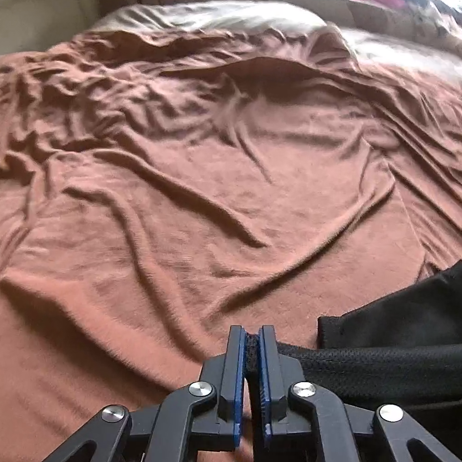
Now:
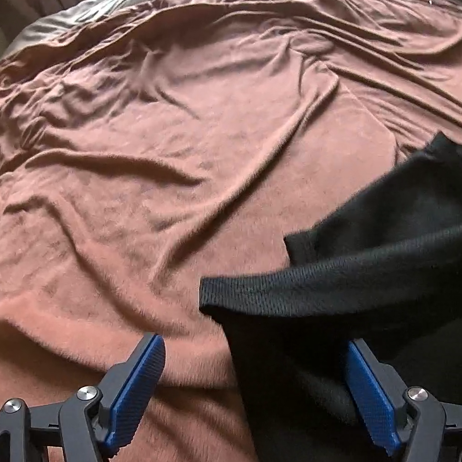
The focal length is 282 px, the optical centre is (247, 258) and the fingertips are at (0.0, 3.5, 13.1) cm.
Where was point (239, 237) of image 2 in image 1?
[283, 305]
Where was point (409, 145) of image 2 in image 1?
[434, 264]
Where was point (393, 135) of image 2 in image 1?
[424, 251]
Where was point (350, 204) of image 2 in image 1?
[374, 305]
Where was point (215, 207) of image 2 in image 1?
[271, 275]
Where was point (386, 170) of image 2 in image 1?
[408, 283]
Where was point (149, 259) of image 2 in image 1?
[205, 299]
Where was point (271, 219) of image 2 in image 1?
[311, 299]
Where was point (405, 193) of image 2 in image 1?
[417, 306]
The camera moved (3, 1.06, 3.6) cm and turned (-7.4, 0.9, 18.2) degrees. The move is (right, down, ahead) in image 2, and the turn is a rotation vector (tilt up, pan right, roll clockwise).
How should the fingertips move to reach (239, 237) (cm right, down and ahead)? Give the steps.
Match in image 1: (283, 305)
Lens distortion: small
Without the rotation = (283, 305) rotated by (7.4, -0.9, -18.2) degrees = (285, 256)
Shift in x = 285 − 239 = 46 px
Pixels from centre = 285 − 247 = 38 px
Depth = (focal length × move right − pixels from centre × move ahead) / shift = (282 × 3 − 38 × 3.6) / 46 = (846 − 136.8) / 46 = 709.2 / 46 = 15.4 cm
Right of the camera = (x − centre x) × depth / focal length = (239 − 247) × 15.4 / 282 = -0.4 cm
Down from the camera = (y − centre y) × depth / focal length = (237 − 258) × 15.4 / 282 = -1.1 cm
Offset = (right, down, depth) − fingertips = (-0.4, -1.1, 15.4) − (0.0, 3.5, 13.1) = (-0.4, -4.6, 2.3) cm
Is that point where the fingertips would close? no
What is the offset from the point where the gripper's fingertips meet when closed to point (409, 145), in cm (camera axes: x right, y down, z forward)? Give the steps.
Match in image 1: (434, 264)
Lens distortion: too large to triangulate
Depth by eye ≈ 16.8 cm
Right of the camera ≈ 11.8 cm
Down from the camera ≈ -8.2 cm
Offset = (right, down, depth) − fingertips = (11.8, -8.2, 16.8) − (0.0, 3.5, 13.1) = (11.8, -11.7, 3.7) cm
Is that point where the fingertips would close? no
